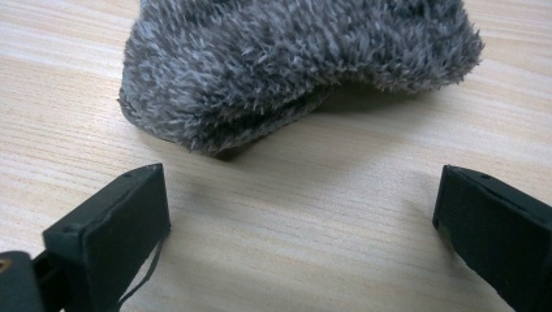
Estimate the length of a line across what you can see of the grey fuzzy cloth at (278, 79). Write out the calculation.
True size ≈ 11.8 cm
Edge pixels: (123, 79), (462, 79)
Apparent size = 462 − 123 = 339 px
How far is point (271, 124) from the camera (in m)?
0.106
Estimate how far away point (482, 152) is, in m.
0.111
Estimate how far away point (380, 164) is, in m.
0.109
